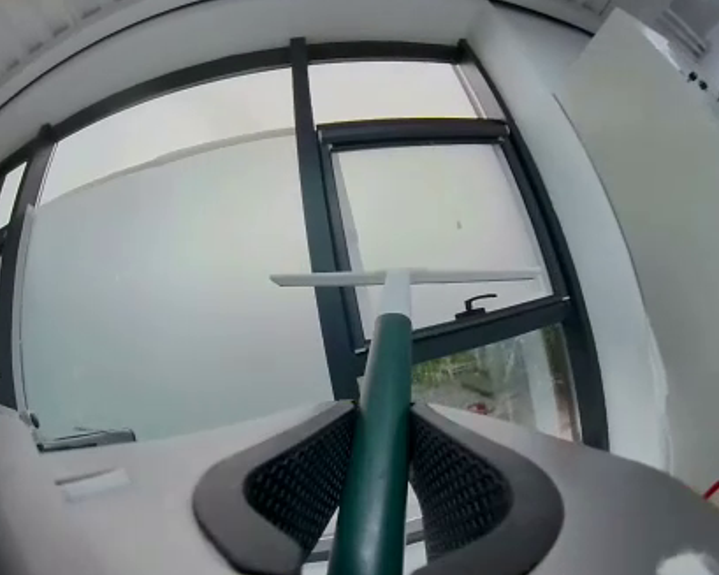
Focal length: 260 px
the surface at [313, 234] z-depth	791 millimeters
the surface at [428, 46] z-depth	1102 millimeters
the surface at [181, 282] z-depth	821 millimeters
